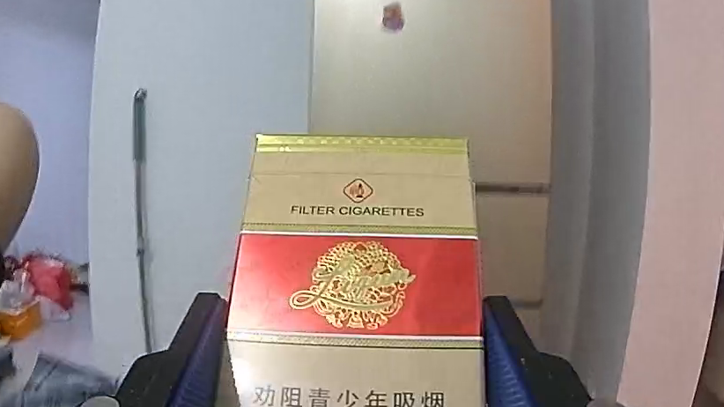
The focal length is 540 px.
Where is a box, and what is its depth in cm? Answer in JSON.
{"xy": [350, 390], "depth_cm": 10.1}
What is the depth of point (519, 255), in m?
1.076
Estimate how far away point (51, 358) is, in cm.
53.5
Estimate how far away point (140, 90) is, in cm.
173.7
